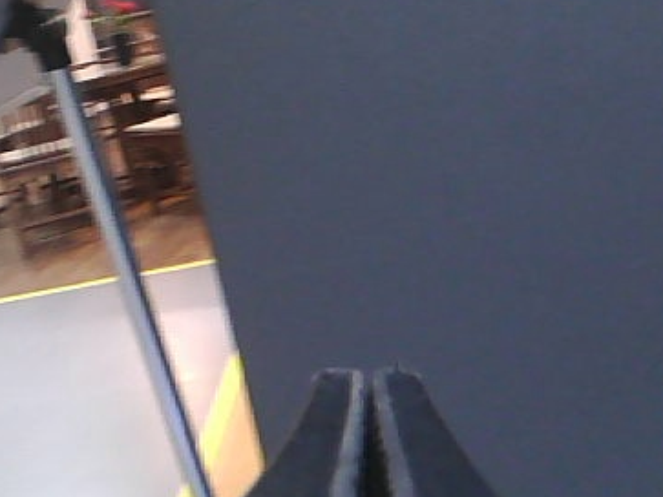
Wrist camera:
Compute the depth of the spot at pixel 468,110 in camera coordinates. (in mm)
470
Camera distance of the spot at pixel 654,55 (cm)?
45.5
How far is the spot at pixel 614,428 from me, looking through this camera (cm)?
53.2
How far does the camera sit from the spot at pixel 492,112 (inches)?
18.5
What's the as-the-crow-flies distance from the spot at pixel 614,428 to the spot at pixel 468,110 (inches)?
8.3
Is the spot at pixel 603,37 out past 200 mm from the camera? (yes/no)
yes
